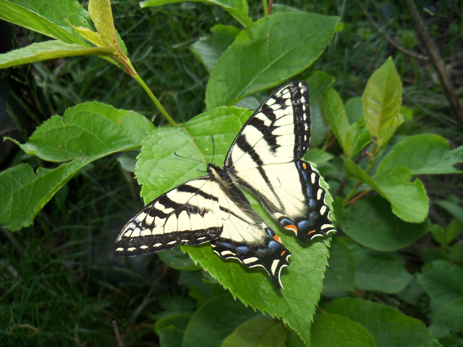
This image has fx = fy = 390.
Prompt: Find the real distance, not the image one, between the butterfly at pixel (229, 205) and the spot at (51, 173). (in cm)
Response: Just about 5.9cm.

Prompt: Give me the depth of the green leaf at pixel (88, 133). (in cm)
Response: It's 12.7cm away.

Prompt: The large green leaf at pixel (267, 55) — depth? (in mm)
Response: Roughly 139mm.

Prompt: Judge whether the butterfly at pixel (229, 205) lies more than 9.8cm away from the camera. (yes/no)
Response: Yes

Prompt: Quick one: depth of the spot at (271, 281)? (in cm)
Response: Estimated at 10.9cm.

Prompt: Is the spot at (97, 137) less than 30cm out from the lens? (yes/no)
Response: Yes

